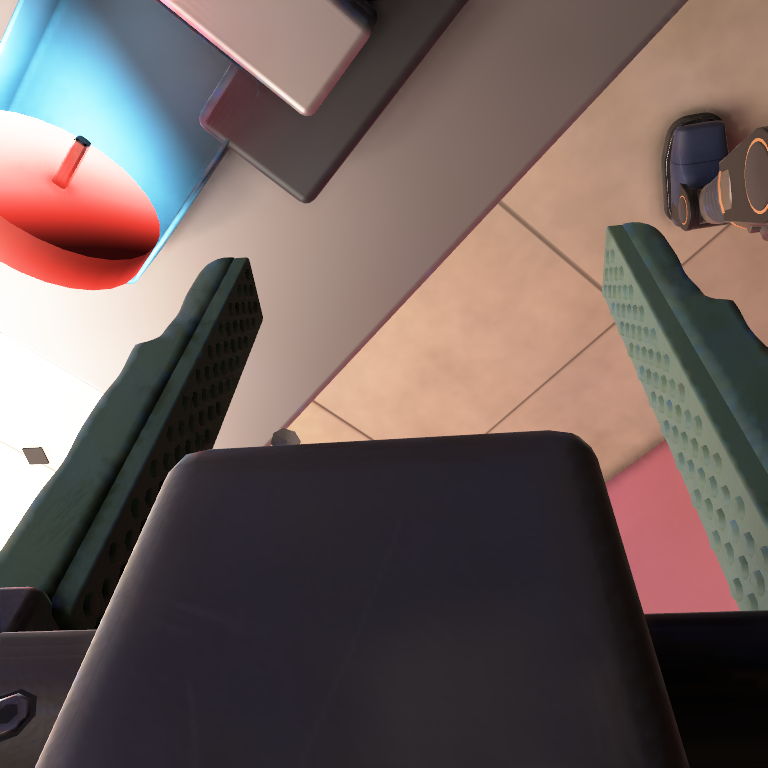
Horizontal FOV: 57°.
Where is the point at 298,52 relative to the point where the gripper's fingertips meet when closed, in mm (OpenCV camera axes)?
(-54, -146, 203)

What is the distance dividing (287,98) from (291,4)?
4.5cm

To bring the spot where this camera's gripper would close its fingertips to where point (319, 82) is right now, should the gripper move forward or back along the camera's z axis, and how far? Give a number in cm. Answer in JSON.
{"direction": "forward", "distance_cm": 21.0}

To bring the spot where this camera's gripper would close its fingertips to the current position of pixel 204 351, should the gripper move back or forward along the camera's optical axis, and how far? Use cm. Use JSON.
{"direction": "back", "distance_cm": 3.3}

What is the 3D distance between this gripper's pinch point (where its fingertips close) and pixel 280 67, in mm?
258

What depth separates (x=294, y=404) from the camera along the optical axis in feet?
2.120

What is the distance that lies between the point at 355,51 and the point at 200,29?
8.0cm

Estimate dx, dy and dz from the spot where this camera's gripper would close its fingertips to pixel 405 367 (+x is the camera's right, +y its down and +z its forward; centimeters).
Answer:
(3.7, -1.0, 137.9)

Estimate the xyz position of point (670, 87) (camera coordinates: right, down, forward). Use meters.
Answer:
(0.483, -0.499, 1.202)

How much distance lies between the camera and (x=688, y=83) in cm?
119.7

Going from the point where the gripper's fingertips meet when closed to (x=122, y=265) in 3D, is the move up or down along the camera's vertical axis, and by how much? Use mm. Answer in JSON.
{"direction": "up", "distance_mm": 41}

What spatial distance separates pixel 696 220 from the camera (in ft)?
3.894

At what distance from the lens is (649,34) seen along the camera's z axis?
18.24 inches

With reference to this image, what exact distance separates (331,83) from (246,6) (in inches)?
2.16

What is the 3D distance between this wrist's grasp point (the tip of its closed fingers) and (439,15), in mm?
307

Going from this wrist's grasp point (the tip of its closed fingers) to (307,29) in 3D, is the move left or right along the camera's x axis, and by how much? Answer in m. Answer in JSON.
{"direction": "left", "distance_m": 0.049}

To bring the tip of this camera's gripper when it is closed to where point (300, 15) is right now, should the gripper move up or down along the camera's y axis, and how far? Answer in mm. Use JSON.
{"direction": "up", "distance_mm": 160}

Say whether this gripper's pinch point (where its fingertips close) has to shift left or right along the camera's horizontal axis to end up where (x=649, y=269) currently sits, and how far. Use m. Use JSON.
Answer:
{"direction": "right", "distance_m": 0.041}

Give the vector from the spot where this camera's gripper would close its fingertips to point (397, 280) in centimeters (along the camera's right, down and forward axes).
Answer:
(0.1, -5.7, 40.5)

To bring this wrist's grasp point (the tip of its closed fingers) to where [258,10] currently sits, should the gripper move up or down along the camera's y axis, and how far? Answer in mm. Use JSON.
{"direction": "up", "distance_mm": 162}
